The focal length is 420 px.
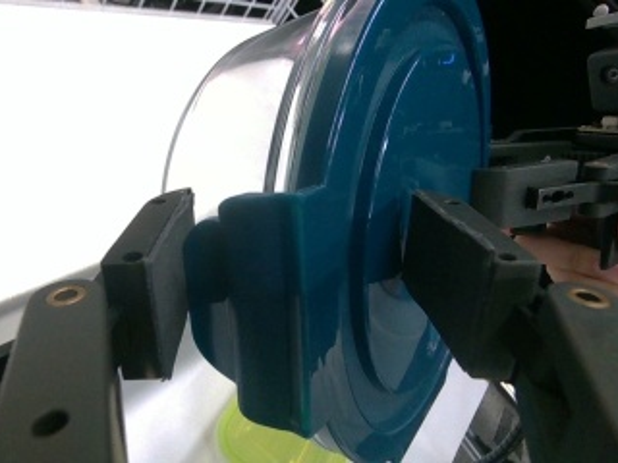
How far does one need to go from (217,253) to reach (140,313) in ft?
0.079

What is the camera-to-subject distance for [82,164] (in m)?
0.388

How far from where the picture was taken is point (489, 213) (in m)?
0.173

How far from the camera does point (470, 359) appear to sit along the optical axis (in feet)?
0.287

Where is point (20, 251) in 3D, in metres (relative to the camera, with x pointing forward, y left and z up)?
(0.313, 0.229, -0.016)

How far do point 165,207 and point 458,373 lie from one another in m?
0.559

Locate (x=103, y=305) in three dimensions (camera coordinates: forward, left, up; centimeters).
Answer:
(6.9, 3.5, -1.3)

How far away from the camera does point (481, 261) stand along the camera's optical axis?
0.277ft

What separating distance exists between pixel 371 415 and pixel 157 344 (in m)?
0.074

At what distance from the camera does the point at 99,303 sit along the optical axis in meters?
0.068

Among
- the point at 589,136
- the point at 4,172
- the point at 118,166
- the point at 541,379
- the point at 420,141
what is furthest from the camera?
the point at 118,166

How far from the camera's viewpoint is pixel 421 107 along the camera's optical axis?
12.2 cm

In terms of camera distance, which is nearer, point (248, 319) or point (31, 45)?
point (248, 319)

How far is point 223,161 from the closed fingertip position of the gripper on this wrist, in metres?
0.035

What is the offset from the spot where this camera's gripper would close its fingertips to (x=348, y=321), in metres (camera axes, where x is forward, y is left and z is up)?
(-0.005, -0.014, -0.026)

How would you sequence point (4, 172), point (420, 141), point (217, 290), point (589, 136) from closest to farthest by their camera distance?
point (217, 290) < point (420, 141) < point (589, 136) < point (4, 172)

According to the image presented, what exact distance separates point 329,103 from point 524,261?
49 mm

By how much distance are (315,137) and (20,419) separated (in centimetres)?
7.1

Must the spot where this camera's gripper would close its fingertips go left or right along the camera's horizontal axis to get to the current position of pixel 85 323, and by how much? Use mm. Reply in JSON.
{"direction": "left", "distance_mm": 31}

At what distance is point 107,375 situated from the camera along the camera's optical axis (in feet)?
0.182

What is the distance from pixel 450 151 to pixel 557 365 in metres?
0.101

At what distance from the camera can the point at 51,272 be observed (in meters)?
0.318

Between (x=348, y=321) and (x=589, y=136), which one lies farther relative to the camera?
(x=589, y=136)

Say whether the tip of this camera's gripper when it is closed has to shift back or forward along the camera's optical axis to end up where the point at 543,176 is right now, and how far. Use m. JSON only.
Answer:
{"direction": "forward", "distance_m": 0.060}

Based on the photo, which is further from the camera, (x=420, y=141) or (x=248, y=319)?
(x=420, y=141)

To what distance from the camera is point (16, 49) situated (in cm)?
41.0

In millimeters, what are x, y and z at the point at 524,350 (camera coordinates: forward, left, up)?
(80, -39, -22)
